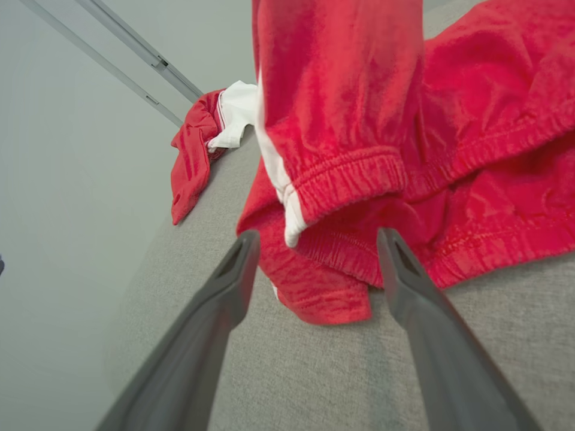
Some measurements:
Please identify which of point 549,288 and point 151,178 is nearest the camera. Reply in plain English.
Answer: Measured from the camera, the closer of point 549,288 and point 151,178 is point 549,288.
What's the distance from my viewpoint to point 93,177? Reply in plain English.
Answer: The distance from the camera to point 93,177 is 72.9 centimetres.
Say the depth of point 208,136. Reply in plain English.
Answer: The range from the camera to point 208,136 is 43.5 centimetres.
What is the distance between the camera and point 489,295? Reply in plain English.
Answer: Measured from the camera, point 489,295 is 11.0 centimetres away.
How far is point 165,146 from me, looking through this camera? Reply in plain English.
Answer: Measured from the camera, point 165,146 is 85.6 centimetres away.
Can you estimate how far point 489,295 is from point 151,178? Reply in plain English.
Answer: Straight-line distance, point 151,178 to point 489,295: 84.9 centimetres.
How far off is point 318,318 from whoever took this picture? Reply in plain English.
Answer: The distance from the camera to point 318,318 is 14.9 centimetres.
